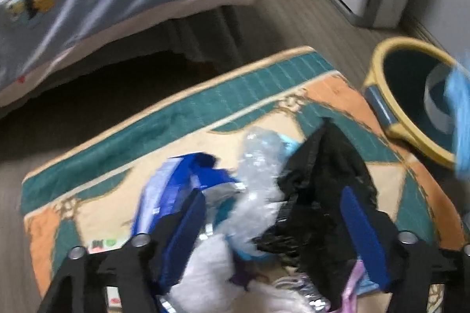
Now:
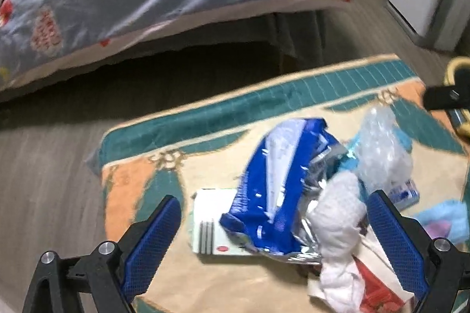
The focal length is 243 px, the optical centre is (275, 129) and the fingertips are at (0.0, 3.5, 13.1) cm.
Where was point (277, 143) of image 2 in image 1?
[148, 190]
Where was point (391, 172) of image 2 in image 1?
[268, 223]
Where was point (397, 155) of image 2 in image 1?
[278, 199]
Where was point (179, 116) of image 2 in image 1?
[71, 160]
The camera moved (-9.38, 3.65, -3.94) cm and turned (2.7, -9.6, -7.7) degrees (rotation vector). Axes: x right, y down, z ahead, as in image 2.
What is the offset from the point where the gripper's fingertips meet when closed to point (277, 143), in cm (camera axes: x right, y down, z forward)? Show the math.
Same point in image 1: (148, 190)
Lens distortion: too large to triangulate
Depth ≈ 22.9 cm
Right of the camera = (x - centre x) × depth / focal length = (277 - 275) × 22.9 / 243 = 0.2 cm
Down from the camera = (y - centre y) × depth / focal length = (143 - 129) × 22.9 / 243 = 1.3 cm
From the fingertips = (right, down, depth) - fingertips = (0.2, 1.3, 22.9) - (0.0, 3.5, 13.1) = (0.2, -2.2, 9.8) cm
Would the fingertips close on that exact spot? no
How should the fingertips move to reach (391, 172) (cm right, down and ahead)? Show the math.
Same point in image 1: (268, 223)
Lens distortion: too large to triangulate
Depth ≈ 21.1 cm
Right of the camera ≈ 11.1 cm
Down from the camera ≈ 4.1 cm
From the fingertips = (right, down, depth) - fingertips = (11.1, 4.1, 21.1) - (0.0, 3.5, 13.1) = (11.1, 0.6, 8.0) cm
Would the fingertips close on that exact spot? no
